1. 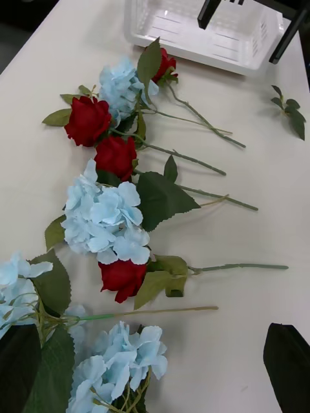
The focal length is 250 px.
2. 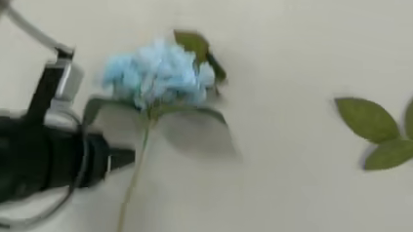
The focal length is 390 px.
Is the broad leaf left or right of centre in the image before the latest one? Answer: Left.
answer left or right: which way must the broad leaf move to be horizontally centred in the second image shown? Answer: Left.
